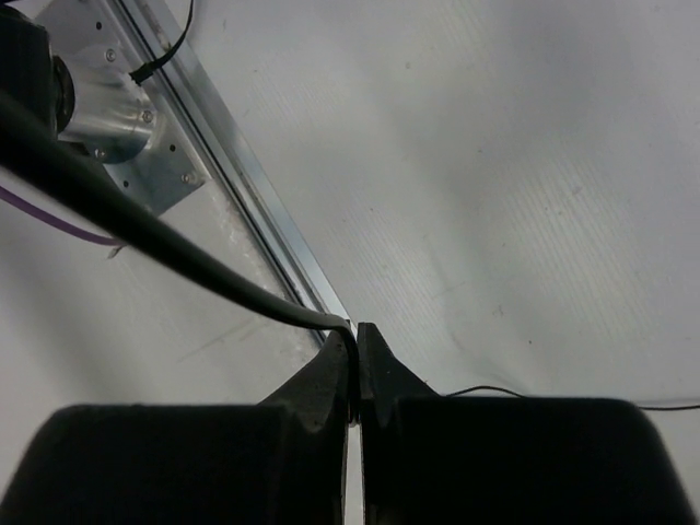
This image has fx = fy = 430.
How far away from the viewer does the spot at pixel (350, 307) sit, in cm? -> 37.9
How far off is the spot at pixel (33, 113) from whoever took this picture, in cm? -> 25.5
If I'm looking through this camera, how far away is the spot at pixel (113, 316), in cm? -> 42.8
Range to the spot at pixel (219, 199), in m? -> 0.378
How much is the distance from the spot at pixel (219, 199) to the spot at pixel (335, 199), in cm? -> 10.4
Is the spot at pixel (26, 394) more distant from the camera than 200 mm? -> yes
